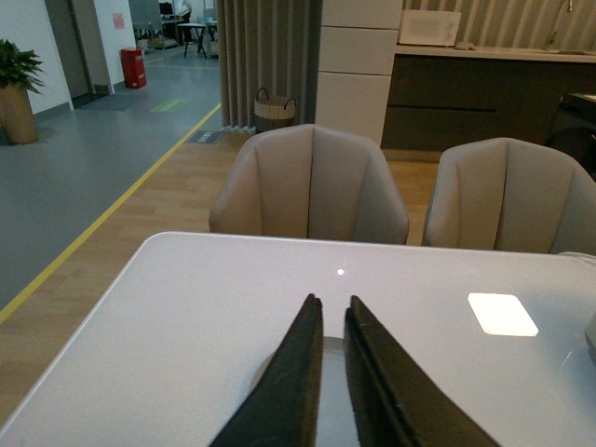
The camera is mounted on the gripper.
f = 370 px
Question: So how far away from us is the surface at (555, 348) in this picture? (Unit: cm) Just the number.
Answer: 54.9

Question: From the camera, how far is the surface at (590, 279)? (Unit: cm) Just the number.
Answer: 70.7

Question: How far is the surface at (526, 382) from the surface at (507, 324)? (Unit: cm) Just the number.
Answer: 11.2

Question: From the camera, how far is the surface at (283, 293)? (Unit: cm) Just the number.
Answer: 65.5

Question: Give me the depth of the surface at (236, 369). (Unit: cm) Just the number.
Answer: 50.8

